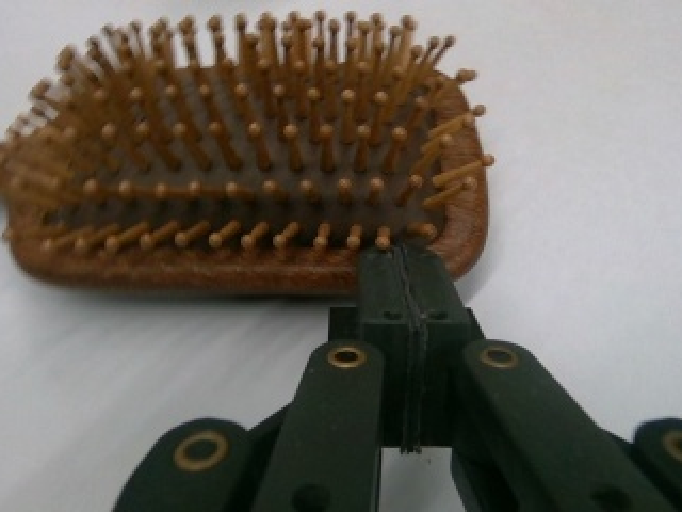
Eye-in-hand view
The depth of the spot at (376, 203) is 0.104 meters.
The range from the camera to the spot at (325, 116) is 0.118 meters.
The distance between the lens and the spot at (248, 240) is 0.097 meters.
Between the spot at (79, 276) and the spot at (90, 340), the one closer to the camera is the spot at (79, 276).
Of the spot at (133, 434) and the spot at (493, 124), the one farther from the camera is the spot at (493, 124).
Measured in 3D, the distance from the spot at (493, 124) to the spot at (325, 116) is 0.068 meters.
